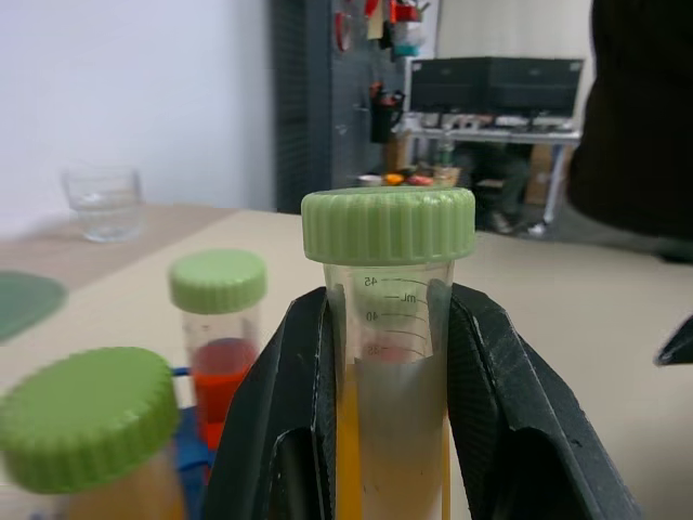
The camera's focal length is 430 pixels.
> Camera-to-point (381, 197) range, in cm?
Around 7.2cm
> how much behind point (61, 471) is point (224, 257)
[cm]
Around 8.3cm
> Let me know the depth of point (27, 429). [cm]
Around 8.6cm
